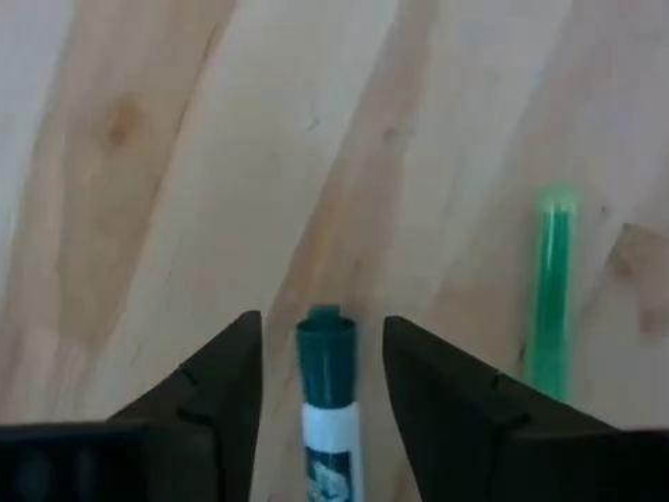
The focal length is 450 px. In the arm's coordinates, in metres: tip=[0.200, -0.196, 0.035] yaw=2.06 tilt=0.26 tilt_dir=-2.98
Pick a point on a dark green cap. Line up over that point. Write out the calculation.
Dark green cap: pixel (324, 405)
Spot straight below the gripper: (318, 317)
Error right in the image ≈ 0.001 m
Error up in the image ≈ -0.023 m
Image right, in the arm's axes = (cos(yaw), sin(yaw)) = (cos(2.06), sin(2.06)) = (-0.470, 0.883)
Image up, in the arm's axes = (-sin(yaw), cos(yaw)) = (-0.883, -0.470)
Move = error right × image right + error up × image up = 0.001 × (-0.470, 0.883) + (-0.023) × (-0.883, -0.470) = (0.020, 0.012) m
Goal = tip + move = (0.200, -0.196) + (0.020, 0.012) = (0.220, -0.184) m
Length of the move = √(0.020² + 0.012²) = 0.023 m
Lined up to begin with (within 0.02 m)? 0.023 ≥ 0.02, so no
